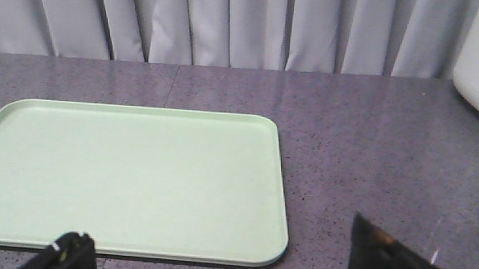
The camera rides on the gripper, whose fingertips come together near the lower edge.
The gripper needs to line up with the light-green tray located at 119,177; what side-to-side move does that take?
0.108 m left

how far away is the light-green tray located at 119,177 from the camera in this shot
0.457 m

